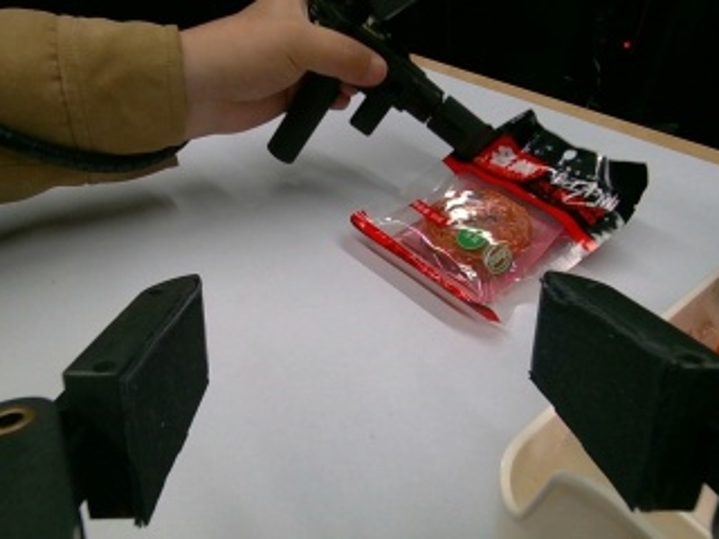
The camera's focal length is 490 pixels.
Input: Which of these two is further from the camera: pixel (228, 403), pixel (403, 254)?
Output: Pixel (403, 254)
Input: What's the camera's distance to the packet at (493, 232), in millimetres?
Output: About 298 mm
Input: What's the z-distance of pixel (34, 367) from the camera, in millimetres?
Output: About 238 mm
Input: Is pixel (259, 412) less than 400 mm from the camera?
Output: Yes
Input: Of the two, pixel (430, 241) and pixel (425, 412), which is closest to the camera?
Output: Pixel (425, 412)
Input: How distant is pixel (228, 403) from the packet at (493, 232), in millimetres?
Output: About 180 mm
